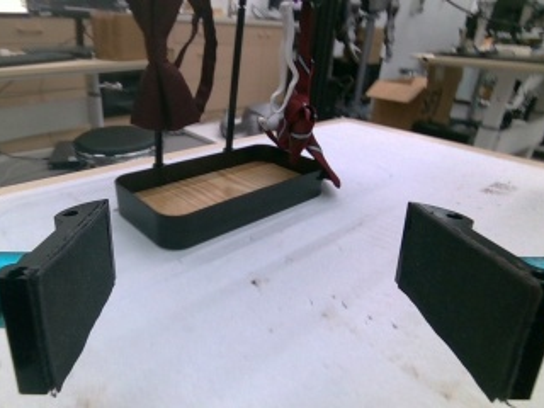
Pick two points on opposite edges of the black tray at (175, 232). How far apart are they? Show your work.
True span ≈ 19.3 cm
Opposite edges: (126, 217), (322, 173)
Span in the image = √((322 − 126)² + (217 − 173)²) = 201 px
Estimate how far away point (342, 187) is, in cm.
40.6
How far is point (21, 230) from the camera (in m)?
0.300
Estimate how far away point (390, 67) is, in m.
3.982
